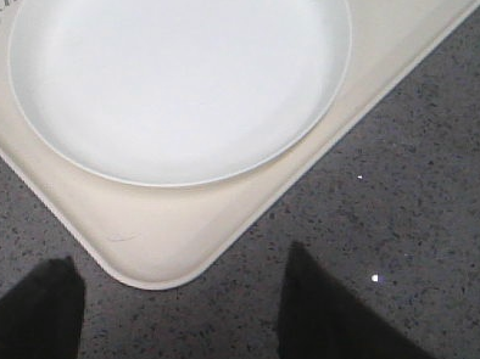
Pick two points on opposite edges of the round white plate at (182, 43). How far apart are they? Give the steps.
Real span ~ 18.5 cm
Opposite edges: (10, 47), (350, 47)
Span in the image = 350 - 10 = 340 px
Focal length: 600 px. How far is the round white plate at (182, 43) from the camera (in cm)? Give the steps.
Depth = focal length * real span / span in the image = 600 * 18.5 / 340 = 32.6 cm
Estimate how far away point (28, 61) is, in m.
0.334
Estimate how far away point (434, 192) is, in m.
0.288
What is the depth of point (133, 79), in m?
0.333
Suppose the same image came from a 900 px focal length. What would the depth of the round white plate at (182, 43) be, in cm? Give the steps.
Depth = focal length * real span / span in the image = 900 * 18.5 / 340 = 49.0 cm
